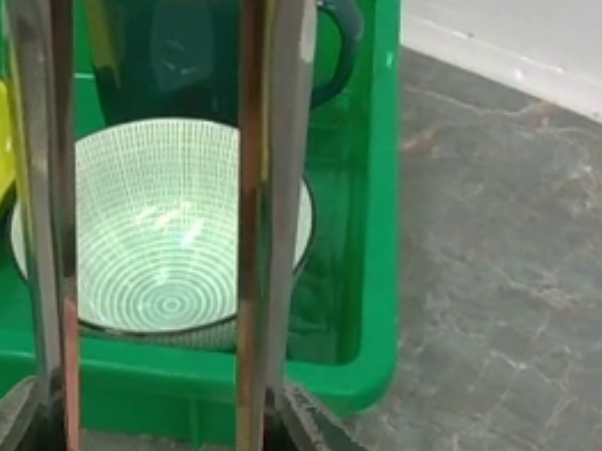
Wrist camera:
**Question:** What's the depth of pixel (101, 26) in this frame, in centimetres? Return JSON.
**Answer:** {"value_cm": 35.7}

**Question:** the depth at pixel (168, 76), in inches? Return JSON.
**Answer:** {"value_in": 14.3}

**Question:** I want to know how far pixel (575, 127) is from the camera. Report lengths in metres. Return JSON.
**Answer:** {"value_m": 0.468}

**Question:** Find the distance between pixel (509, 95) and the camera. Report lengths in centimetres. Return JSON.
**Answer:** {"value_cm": 48.4}

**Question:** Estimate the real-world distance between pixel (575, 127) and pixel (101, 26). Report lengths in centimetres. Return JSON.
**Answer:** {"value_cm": 24.3}

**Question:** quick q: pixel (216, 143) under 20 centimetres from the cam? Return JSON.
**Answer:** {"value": false}

